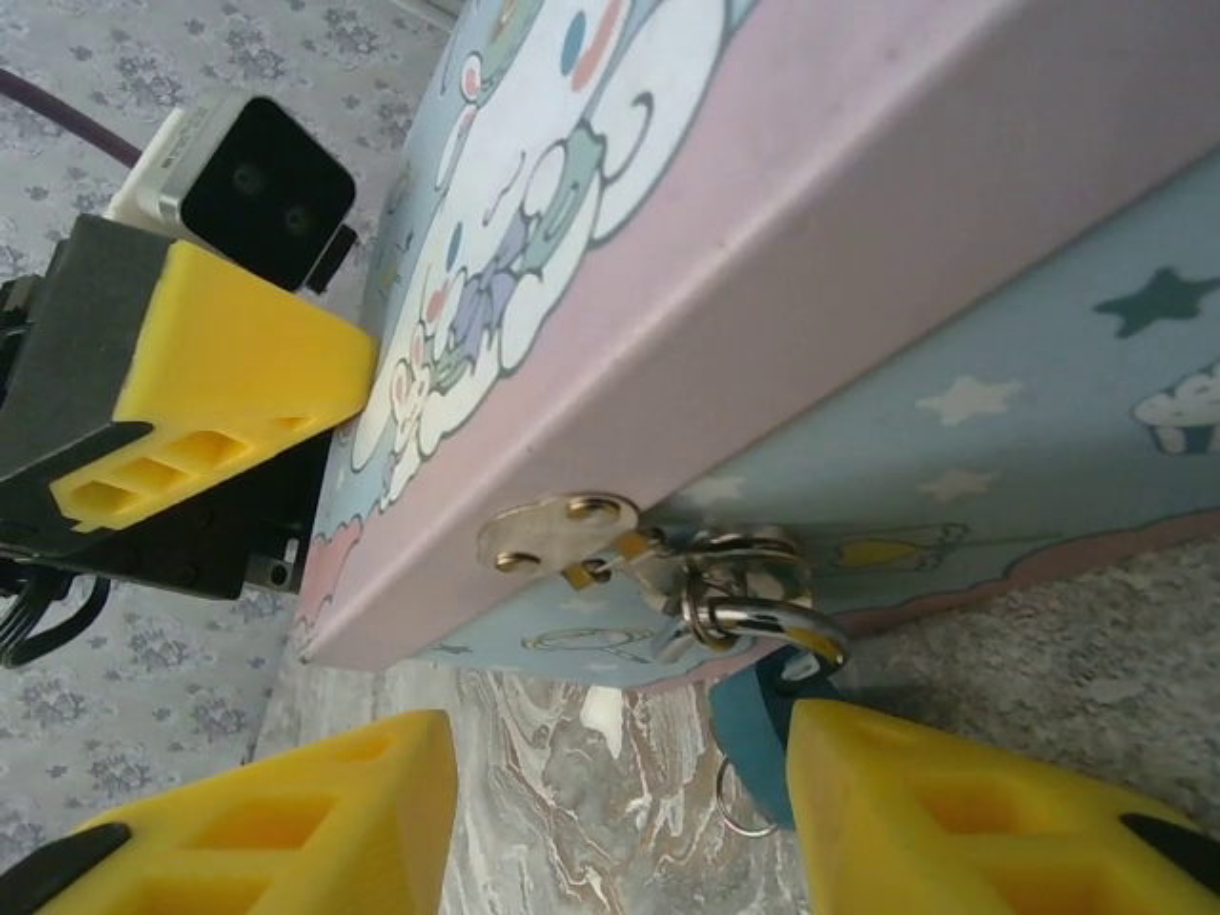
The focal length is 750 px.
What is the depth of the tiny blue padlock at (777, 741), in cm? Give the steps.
Real span ≈ 2.6 cm
Opposite edges: (771, 655), (784, 828)
Apparent span = √((784 - 771)² + (828 - 655)²) = 173 px
Depth = focal length · real span / apparent span = 750 · 2.6 / 173 = 11.3 cm
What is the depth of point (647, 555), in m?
0.080
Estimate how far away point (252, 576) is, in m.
0.209
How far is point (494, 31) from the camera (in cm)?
11.4
